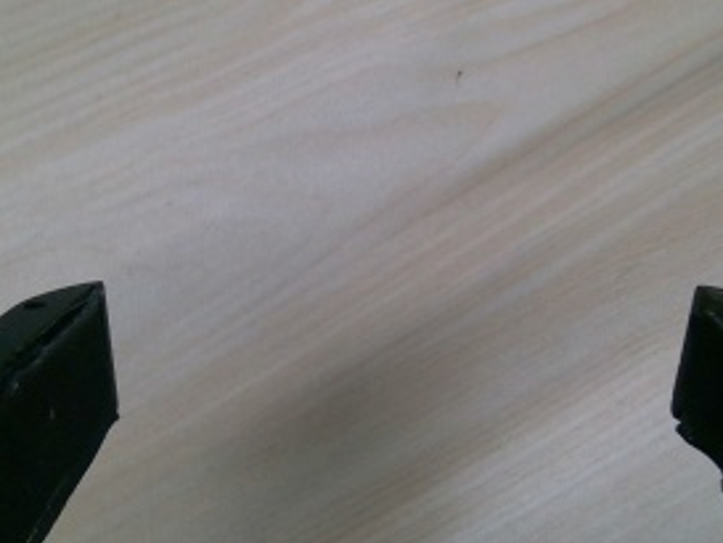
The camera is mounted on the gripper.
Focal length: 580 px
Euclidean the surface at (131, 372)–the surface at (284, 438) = 0.044 metres.
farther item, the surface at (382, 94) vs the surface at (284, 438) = The surface at (382, 94).
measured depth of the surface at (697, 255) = 0.163 metres.
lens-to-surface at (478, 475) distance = 0.147 metres.
